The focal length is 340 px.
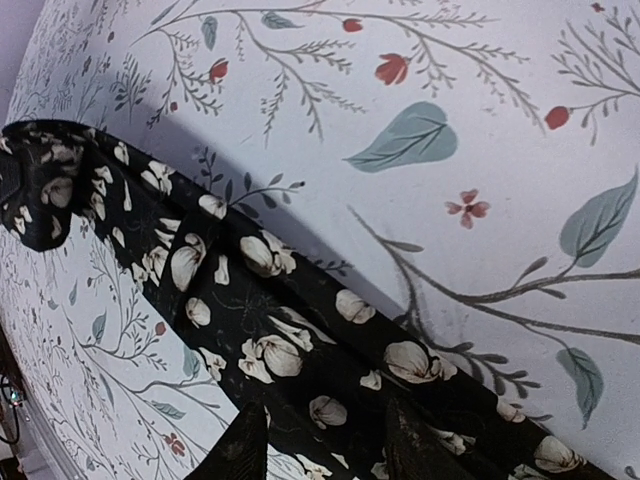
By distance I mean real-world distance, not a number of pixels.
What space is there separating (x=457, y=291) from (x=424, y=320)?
0.013m

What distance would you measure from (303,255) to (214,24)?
0.118m

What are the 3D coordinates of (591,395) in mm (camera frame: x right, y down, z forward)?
(77, 45, 69)

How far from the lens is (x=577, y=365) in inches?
2.84

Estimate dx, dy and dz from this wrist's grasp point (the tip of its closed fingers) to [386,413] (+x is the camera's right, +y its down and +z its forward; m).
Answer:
(0.018, 0.000, -0.003)

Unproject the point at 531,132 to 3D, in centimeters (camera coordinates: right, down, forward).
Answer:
(5.8, -2.9, 7.9)

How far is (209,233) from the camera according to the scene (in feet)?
0.362

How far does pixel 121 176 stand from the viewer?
12.9 centimetres

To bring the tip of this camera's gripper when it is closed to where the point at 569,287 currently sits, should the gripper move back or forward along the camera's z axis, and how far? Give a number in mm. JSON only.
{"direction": "back", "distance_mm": 19}

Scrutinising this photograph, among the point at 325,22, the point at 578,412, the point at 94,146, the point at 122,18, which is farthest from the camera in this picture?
the point at 122,18

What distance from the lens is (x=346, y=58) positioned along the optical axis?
0.343ft

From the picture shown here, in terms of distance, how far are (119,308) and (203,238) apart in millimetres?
101

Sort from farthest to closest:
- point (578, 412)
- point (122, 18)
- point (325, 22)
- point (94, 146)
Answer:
point (122, 18)
point (94, 146)
point (325, 22)
point (578, 412)

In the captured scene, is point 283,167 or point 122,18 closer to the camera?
point 283,167

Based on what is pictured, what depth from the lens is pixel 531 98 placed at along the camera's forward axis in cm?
7.8

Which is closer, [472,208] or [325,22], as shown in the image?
[472,208]

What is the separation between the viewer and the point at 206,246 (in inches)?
4.36

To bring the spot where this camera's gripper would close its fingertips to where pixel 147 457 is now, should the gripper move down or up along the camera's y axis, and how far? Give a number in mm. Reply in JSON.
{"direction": "down", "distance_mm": 85}

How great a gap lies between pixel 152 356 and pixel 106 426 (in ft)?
0.364

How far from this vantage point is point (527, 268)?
80 millimetres

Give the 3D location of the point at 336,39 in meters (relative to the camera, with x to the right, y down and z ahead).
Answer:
(0.005, -0.070, 0.106)

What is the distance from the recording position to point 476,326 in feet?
0.284

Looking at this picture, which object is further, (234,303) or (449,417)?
(234,303)

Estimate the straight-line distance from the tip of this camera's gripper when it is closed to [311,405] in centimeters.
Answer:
0.5

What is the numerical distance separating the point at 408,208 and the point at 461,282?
0.026 metres

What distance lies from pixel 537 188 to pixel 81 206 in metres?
0.199

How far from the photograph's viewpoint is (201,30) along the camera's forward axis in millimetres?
139
